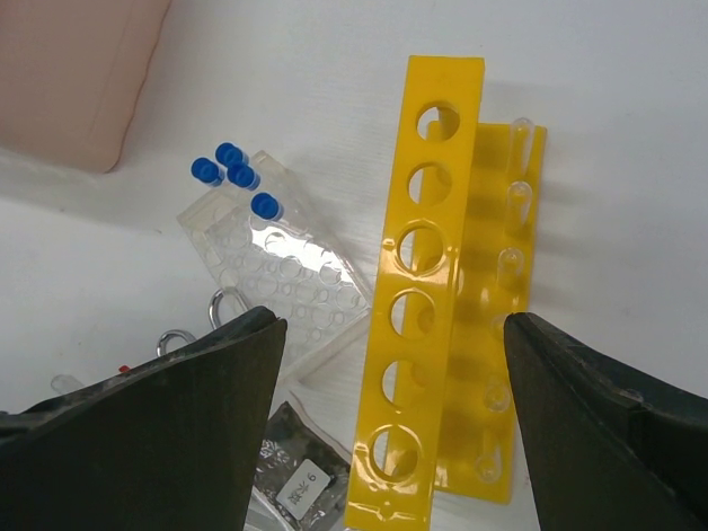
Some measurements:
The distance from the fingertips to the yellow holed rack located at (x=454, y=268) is 83mm.
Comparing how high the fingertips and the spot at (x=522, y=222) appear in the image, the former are lower.
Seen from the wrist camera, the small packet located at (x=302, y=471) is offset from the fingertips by 57mm left.
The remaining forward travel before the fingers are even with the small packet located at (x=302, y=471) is 9mm.
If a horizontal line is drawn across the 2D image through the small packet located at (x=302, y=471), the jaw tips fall above it.
